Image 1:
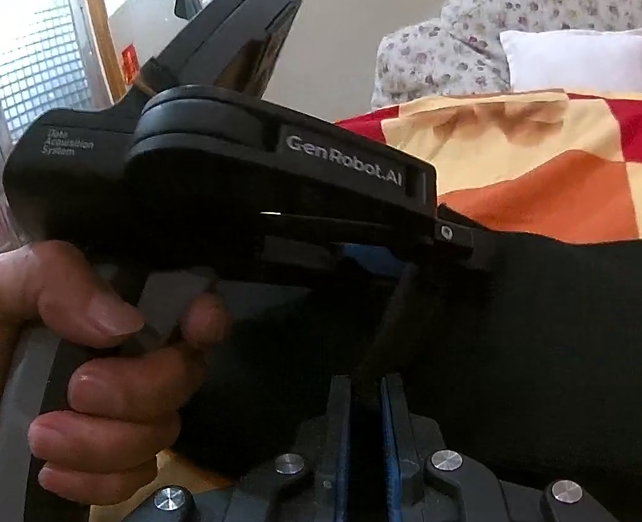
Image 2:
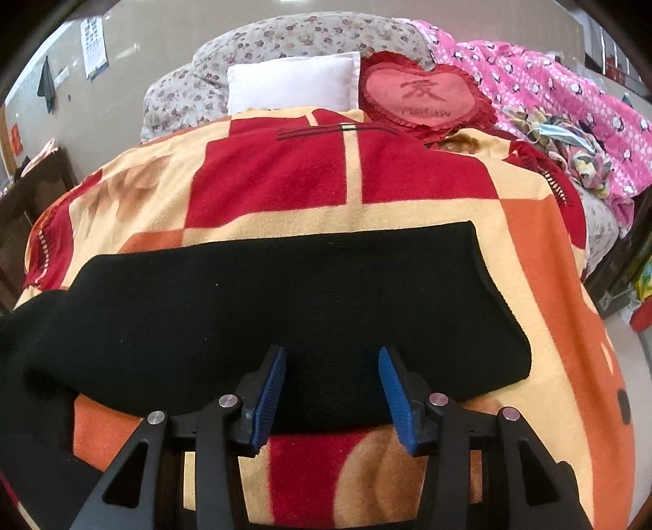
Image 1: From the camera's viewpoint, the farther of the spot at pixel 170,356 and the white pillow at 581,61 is the white pillow at 581,61.
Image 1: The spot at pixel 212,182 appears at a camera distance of 0.08 metres.
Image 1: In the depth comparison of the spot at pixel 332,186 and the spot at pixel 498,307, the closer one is the spot at pixel 332,186.
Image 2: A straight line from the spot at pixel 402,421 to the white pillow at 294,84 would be 0.76 metres long.
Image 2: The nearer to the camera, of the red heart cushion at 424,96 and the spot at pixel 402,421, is the spot at pixel 402,421.
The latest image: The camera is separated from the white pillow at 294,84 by 0.51 metres.
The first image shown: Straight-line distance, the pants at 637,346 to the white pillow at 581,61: 0.86 metres.
